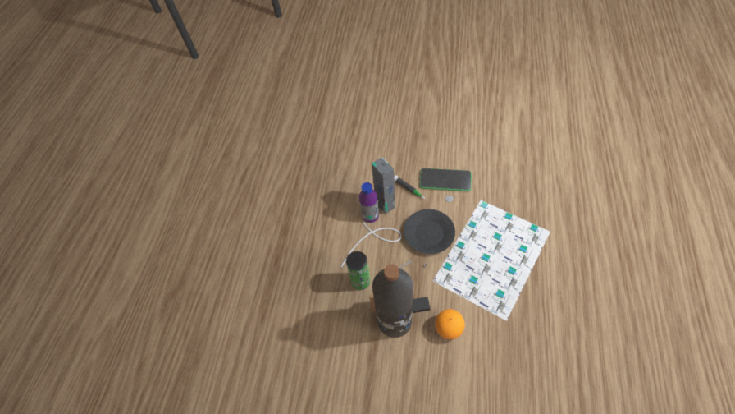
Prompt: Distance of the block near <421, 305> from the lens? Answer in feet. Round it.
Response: Roughly 4 ft

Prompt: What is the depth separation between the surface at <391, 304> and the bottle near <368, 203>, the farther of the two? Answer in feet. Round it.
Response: Roughly 1 ft

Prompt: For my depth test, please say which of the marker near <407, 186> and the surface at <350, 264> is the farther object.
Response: The marker near <407, 186>

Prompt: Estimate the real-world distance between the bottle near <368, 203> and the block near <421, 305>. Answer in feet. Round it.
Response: Roughly 1 ft

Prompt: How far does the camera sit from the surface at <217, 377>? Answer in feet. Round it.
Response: Roughly 4 ft

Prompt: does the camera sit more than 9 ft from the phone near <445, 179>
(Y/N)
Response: N

